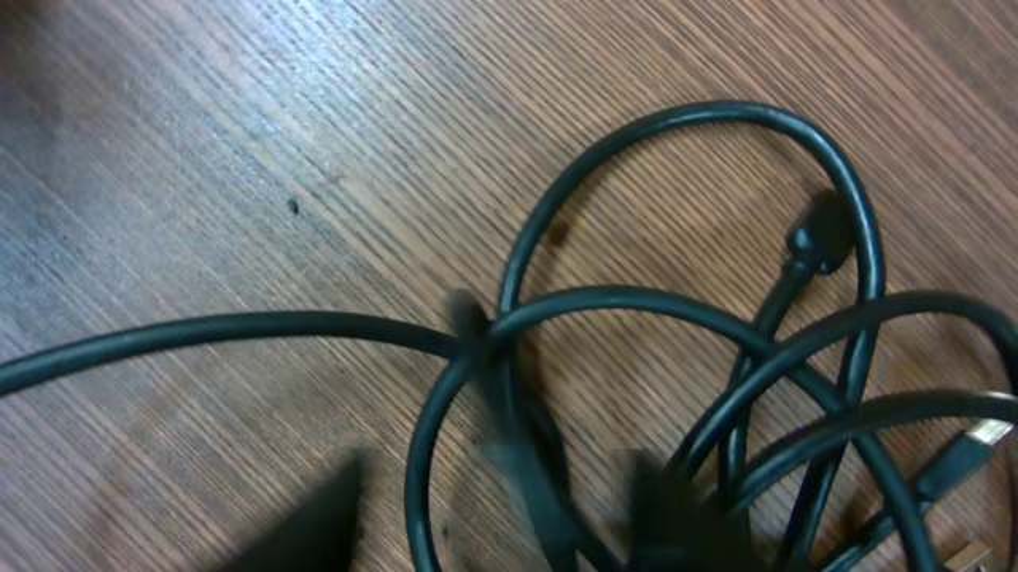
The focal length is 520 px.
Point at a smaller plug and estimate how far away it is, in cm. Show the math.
Pixel: (818, 239)
Edge pixels: (803, 264), (846, 204)
Apparent span = √((846 − 803)² + (264 − 204)²) = 74 px
True span ≈ 2.1 cm
Distance = focal length × true span / apparent span = 520 × 2.1 / 74 = 14.8 cm
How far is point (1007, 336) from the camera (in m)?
0.134
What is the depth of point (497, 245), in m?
0.143
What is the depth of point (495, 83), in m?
0.144
